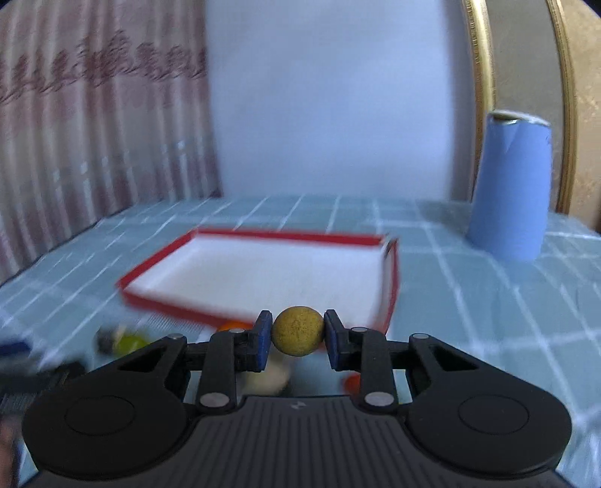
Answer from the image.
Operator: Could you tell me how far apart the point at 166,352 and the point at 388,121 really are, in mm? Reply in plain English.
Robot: Roughly 1089 millimetres in a straight line.
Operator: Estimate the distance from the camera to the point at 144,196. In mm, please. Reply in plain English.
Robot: Depth: 1060 millimetres.
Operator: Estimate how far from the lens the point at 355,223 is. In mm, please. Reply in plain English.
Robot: Somewhere near 509 millimetres.
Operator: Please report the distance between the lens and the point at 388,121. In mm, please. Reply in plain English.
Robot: It's roughly 952 millimetres from the lens.
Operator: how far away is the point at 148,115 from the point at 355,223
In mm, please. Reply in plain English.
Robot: 1060 millimetres or so.
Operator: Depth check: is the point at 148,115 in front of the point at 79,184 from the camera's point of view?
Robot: No.
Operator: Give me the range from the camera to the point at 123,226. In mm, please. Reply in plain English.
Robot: I'd say 599 millimetres.
